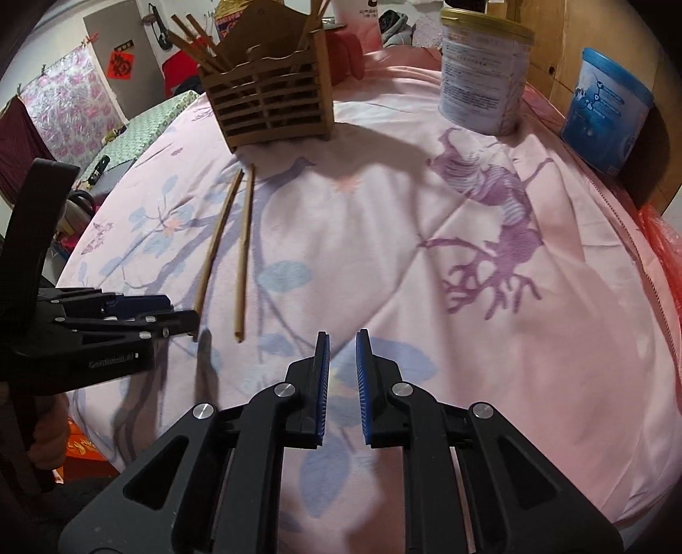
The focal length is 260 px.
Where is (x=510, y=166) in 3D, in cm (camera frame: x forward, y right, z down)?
(21.0, 17.1, -10.8)

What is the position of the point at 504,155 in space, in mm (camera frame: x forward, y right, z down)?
(226, 178, -128)

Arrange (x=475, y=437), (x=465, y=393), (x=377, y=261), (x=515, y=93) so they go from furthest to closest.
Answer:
(x=515, y=93)
(x=377, y=261)
(x=465, y=393)
(x=475, y=437)

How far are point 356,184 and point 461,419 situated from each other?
8.57 inches

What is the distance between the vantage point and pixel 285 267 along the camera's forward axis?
7.85 inches

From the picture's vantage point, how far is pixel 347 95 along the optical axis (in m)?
0.367

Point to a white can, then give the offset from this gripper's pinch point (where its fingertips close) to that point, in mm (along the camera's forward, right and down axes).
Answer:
[482,73], offset (85, 170, -279)

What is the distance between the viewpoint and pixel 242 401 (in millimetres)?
148

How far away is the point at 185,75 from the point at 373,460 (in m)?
3.038

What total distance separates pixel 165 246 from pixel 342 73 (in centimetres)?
41.2

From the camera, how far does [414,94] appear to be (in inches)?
13.88

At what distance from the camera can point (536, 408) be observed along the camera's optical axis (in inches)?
4.52

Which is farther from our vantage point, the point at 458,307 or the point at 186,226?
the point at 186,226

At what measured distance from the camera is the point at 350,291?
7.16 inches

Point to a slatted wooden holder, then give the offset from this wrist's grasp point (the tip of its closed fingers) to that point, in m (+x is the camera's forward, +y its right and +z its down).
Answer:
[273,107], offset (0.124, -0.080, -0.228)

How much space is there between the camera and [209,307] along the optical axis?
0.189 metres

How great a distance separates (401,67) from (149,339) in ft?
1.758

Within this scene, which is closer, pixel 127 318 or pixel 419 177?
pixel 127 318

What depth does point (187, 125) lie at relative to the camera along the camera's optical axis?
1.378 feet

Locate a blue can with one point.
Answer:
(605, 115)
